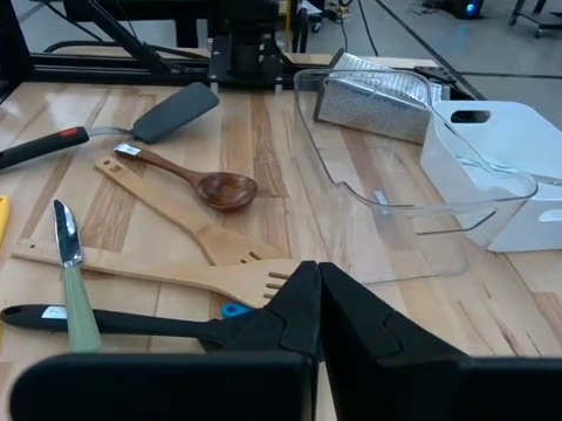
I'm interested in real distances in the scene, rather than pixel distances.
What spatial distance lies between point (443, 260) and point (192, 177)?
0.282 metres

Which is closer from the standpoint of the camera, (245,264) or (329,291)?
(329,291)

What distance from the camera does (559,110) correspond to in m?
2.765

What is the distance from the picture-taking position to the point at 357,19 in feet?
13.165

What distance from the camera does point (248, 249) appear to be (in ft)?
1.224

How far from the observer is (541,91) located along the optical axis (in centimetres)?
299.2

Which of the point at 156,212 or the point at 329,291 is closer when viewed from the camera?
the point at 329,291

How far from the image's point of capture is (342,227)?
338 mm

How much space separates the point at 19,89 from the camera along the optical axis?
1.950 ft

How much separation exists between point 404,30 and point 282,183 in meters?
4.061

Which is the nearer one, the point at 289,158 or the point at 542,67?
the point at 289,158

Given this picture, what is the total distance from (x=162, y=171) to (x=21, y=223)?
155 mm

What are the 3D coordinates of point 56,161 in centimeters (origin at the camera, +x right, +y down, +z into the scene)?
(-27.3, -5.9, 46.2)

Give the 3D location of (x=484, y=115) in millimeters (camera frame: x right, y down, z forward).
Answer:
(274, -129, 509)

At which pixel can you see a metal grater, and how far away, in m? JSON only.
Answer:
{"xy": [377, 99], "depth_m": 0.533}

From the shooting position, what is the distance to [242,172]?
0.476m

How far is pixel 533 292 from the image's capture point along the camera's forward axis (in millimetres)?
366

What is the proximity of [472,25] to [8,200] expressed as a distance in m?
5.027
